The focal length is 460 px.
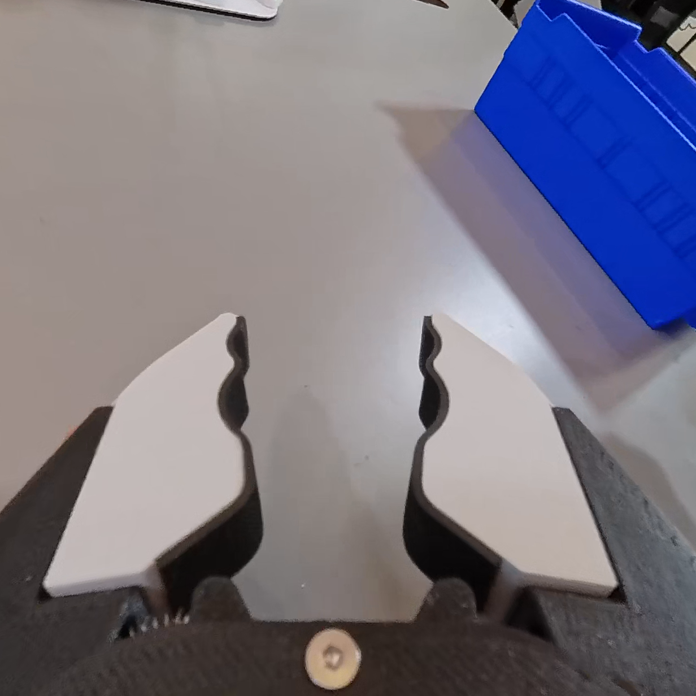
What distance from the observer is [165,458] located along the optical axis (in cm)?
7.9

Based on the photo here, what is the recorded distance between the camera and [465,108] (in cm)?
44.6

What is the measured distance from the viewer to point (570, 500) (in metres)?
0.073

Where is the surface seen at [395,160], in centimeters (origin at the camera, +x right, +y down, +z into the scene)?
(3.5, -14.0, 34.0)

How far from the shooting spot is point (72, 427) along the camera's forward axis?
0.156 metres

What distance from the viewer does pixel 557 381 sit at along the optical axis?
0.291 meters

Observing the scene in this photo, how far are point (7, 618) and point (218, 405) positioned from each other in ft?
0.145

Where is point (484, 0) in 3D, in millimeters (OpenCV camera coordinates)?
(199, -509, 673)

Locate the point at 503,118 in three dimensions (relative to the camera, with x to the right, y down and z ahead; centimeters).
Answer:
(14.4, -21.4, 42.8)

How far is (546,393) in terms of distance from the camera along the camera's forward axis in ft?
0.922

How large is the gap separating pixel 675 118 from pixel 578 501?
1.894 ft

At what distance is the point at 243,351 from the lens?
0.401 feet

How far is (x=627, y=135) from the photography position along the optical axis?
0.349 meters

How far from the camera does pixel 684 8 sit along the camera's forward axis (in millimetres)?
2672
